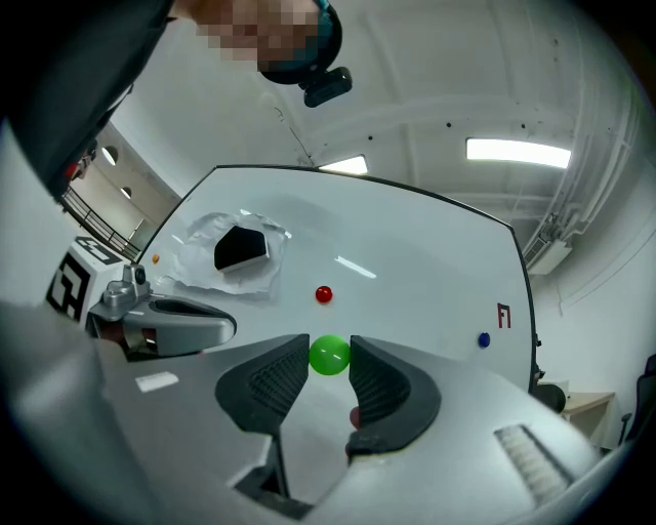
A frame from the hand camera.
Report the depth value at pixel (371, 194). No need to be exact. Approximately 40 centimeters.
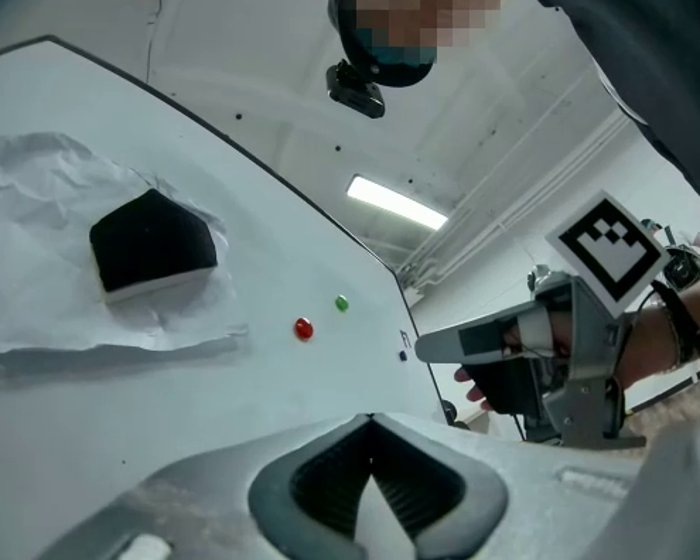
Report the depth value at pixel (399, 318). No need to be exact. Approximately 65 centimeters.
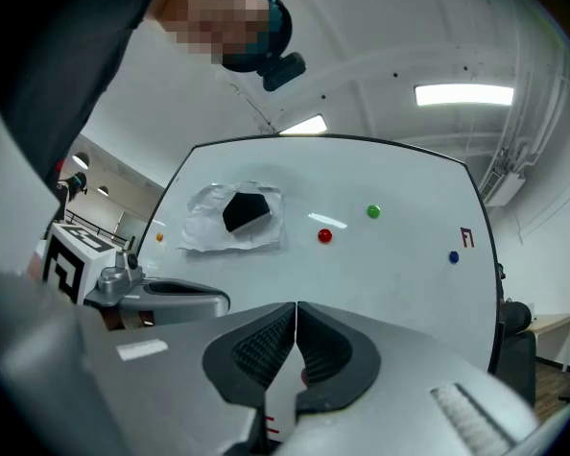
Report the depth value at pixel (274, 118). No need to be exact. Approximately 214 centimeters.
